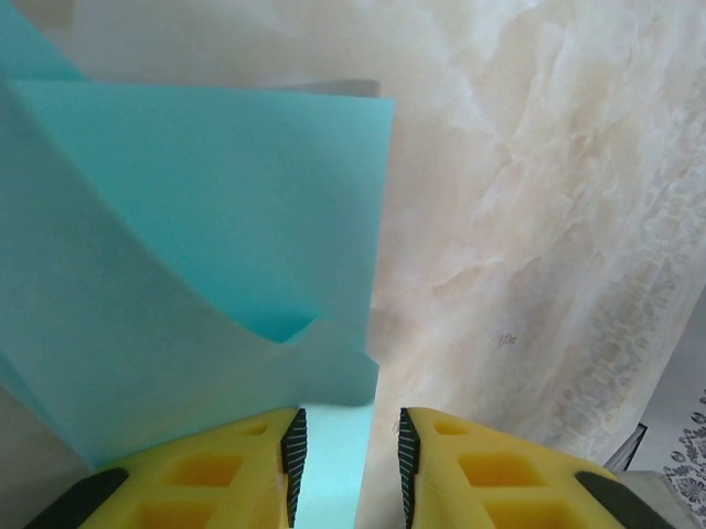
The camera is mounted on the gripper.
Looking at this photo, what's the depth of pixel 690,166 (inches)?
Somewhere near 9 inches.

Which lies at the greater depth: the paper located at 198,220 or pixel 367,311?
Pixel 367,311, I'd say.

Could you estimate how far pixel 664,126 is from the camera (inches)?
It's 7 inches away.

Which of pixel 62,462 or pixel 352,285 is the shorter distance from the camera?
pixel 62,462

How far does pixel 306,234 lie from the point of view of this shot (inches)?
Its depth is about 3 inches.

distance from camera to pixel 172,387 (inches)?
I'd estimate 3 inches.

How far apart, point to point, are pixel 306,234 and pixel 367,311 (inches)?
I get 1 inch.

Next, the distance between the paper located at 198,220 and pixel 172,387. [inches]
roughly 1 inch

